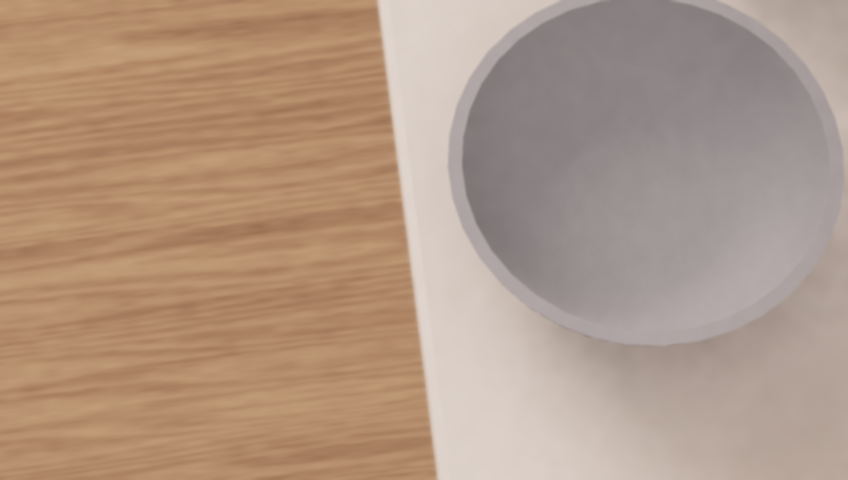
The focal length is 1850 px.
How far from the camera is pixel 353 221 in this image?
1.080m

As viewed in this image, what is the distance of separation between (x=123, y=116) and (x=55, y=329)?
0.454 feet

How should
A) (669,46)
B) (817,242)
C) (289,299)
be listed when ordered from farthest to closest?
(289,299), (669,46), (817,242)

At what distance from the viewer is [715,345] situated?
40.0 centimetres

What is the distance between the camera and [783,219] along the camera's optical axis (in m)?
0.398

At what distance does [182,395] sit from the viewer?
1.041 meters

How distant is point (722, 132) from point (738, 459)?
0.074 meters

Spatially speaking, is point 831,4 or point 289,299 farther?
point 289,299

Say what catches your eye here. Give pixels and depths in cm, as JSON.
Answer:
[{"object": "bowl", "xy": [646, 168], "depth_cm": 41.2}]

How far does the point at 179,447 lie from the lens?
3.377 feet

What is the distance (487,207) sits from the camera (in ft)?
1.305

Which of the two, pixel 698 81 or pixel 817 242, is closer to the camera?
pixel 817 242

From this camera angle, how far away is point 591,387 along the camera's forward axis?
397 millimetres

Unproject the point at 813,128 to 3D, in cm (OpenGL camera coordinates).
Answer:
(8.3, 2.4, -39.5)

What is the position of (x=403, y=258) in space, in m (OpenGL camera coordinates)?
(-0.012, -0.011, -1.070)

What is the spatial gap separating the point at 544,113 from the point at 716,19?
0.043 m

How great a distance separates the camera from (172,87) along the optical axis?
1.115 metres

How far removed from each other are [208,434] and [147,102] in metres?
0.212
